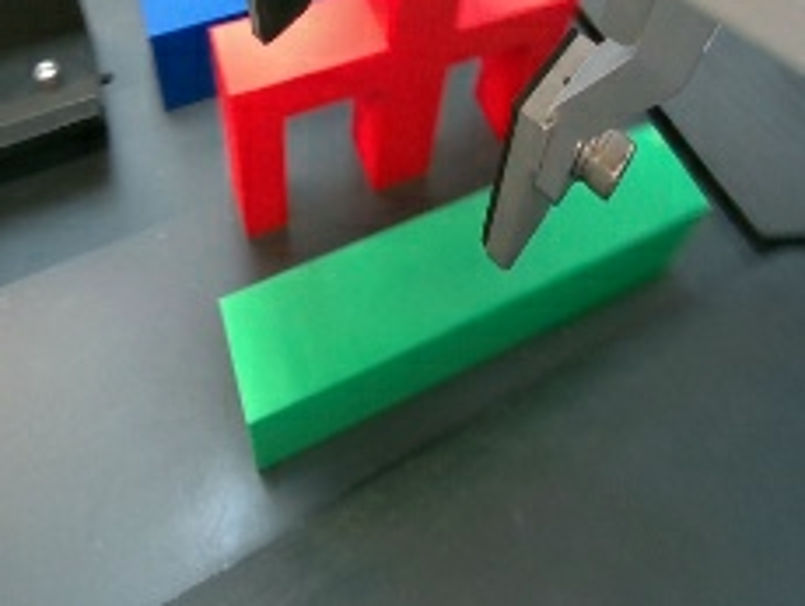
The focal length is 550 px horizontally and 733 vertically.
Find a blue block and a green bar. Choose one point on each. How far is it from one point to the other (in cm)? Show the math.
Blue block: pixel (180, 5), depth ≈ 26.3 cm
Green bar: pixel (327, 345), depth ≈ 18.9 cm
Gap across the image ≈ 13.4 cm
Depth gap = 26.3 - 18.9 = 7.4 cm
Distance = √(gap across the image² + depth gap²) = √(13.4² + 7.4²) = 15.3 cm
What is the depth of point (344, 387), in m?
0.19
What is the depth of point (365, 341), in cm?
19.1
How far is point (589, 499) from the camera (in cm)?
16.2
